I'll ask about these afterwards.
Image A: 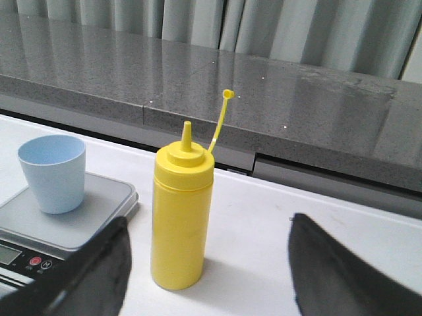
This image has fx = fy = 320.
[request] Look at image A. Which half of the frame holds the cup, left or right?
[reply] Left
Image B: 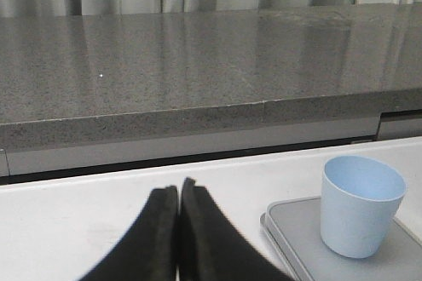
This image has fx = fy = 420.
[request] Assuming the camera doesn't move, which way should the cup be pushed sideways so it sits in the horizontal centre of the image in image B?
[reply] Left
